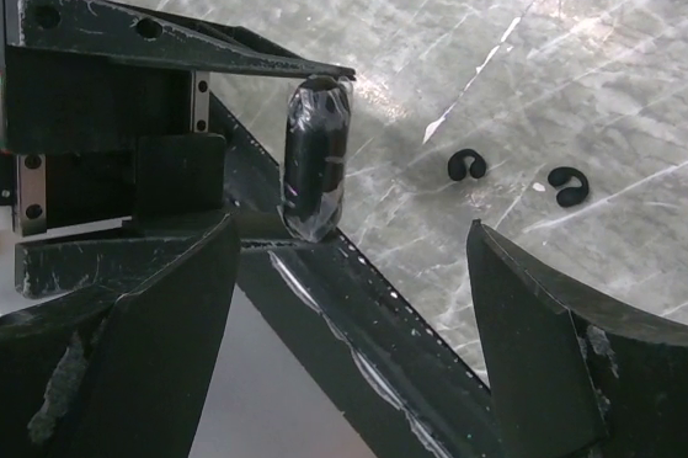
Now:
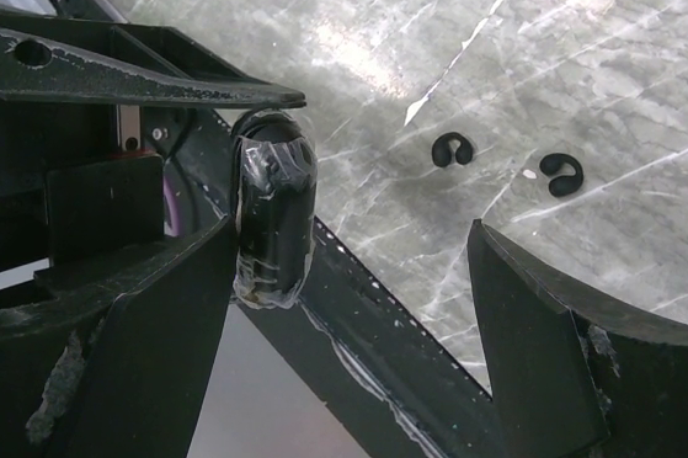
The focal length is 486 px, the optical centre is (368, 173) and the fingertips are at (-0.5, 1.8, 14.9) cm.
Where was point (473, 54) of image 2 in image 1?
[486, 78]
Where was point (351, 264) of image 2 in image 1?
[371, 274]
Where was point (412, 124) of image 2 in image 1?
[430, 142]
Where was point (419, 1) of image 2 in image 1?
[437, 31]
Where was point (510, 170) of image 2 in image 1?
[520, 183]
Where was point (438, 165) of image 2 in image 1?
[454, 179]
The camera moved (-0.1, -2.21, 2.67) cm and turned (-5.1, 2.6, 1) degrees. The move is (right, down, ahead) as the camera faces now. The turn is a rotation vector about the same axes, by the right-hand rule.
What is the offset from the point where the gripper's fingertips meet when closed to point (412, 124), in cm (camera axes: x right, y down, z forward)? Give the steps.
In image 1: (430, 142)
Lens distortion: small
With the camera's turn undone = (430, 142) rotated by (5.1, -2.6, -1) degrees = (407, 98)
Shift in y = 98 - 124 = -26 px
Pixels from centre = 98 - 173 = -75 px
Depth = (focal length * move down - pixels from centre * move ahead) / shift = (486 * (-2.21) - (-75) * 2.67) / (-26) = (-1074.06 - (-200.25)) / (-26) = -873.81 / (-26) = 33.6 cm
Right of the camera = (x - centre x) * depth / focal length = (412 - 368) * 33.6 / 486 = 3.0 cm
Down from the camera = (y - centre y) * depth / focal length = (124 - 173) * 33.6 / 486 = -3.4 cm
From the fingertips = (right, down, depth) - fingertips = (3.0, -3.4, 33.6) - (-0.5, 1.8, 14.9) = (3.5, -5.2, 18.7) cm
Between the fingers? no
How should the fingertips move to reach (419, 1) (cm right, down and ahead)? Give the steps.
In image 1: (437, 31)
Lens distortion: small
With the camera's turn undone = (437, 31) rotated by (5.1, -2.6, -1) degrees = (413, -17)
Shift in y = -17 - 1 = -18 px
Pixels from centre = -17 - 173 = -190 px
Depth = (focal length * move down - pixels from centre * move ahead) / shift = (486 * (-2.21) - (-190) * 2.67) / (-18) = (-1074.06 - (-507.3)) / (-18) = -566.76 / (-18) = 31.5 cm
Right of the camera = (x - centre x) * depth / focal length = (419 - 368) * 31.5 / 486 = 3.3 cm
Down from the camera = (y - centre y) * depth / focal length = (1 - 173) * 31.5 / 486 = -11.1 cm
From the fingertips = (right, down, depth) - fingertips = (3.3, -11.1, 31.5) - (-0.5, 1.8, 14.9) = (3.8, -12.9, 16.6) cm
Between the fingers? no
